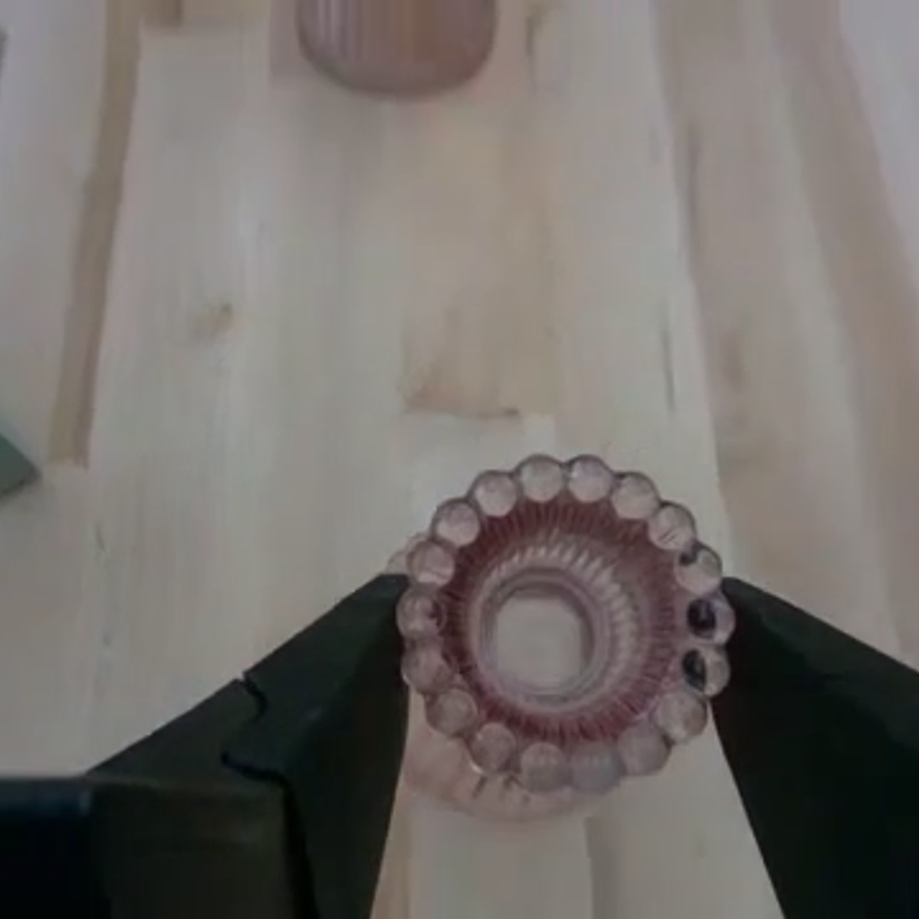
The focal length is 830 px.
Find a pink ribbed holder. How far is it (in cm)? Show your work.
Location: (394, 47)
Edges: (305, 47), (491, 47)
Size in the image = 491 - 305 = 186 px
Physical size ~ 6.3 cm
Depth = focal length * physical size / size in the image = 830 * 6.3 / 186 = 28.1 cm
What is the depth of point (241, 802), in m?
0.053
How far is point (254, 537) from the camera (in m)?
0.222
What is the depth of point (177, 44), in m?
0.275
